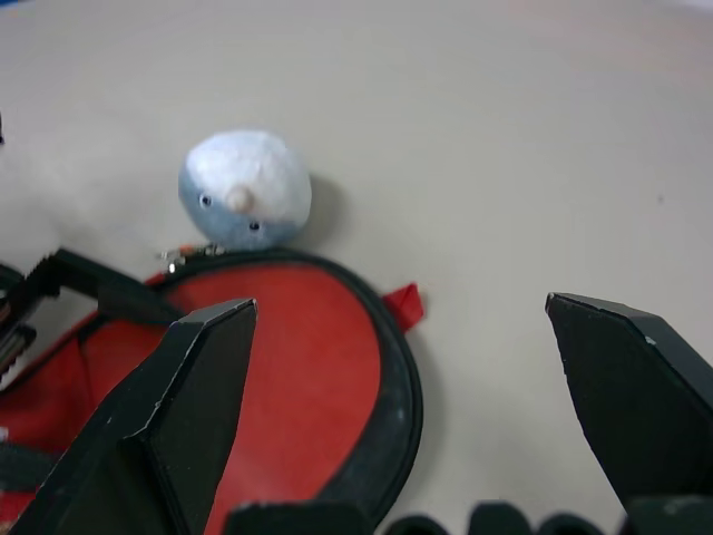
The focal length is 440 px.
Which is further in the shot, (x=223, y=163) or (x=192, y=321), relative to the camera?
(x=223, y=163)

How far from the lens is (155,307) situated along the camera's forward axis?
220mm

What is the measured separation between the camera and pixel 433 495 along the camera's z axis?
0.200 metres

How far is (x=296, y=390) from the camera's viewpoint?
0.219 meters

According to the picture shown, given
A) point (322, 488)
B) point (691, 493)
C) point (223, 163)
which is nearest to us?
point (691, 493)

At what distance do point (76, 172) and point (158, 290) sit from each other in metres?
0.149

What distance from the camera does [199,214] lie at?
0.836 feet

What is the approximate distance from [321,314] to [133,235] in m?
0.144

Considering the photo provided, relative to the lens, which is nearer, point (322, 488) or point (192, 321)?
point (192, 321)

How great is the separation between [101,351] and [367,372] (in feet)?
0.455

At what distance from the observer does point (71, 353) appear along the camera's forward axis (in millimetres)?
223

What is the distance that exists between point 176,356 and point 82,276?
17.9 cm

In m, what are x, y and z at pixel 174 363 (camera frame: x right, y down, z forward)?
(-0.027, 0.015, 0.067)

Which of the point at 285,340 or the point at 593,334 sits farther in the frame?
the point at 285,340

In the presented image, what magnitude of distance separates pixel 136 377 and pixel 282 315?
179 mm

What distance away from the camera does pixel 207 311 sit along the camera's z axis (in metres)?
0.086

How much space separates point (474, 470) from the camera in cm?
20.6

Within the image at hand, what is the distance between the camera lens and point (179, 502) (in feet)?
0.203

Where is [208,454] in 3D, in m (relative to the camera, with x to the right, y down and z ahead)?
(-0.023, 0.031, 0.072)

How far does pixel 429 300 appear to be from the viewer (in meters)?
0.261

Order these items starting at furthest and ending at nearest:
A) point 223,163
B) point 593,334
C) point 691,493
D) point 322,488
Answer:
point 223,163
point 322,488
point 593,334
point 691,493

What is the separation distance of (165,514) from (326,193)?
26.6cm

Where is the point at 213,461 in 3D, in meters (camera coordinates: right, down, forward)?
(-0.023, 0.033, 0.073)
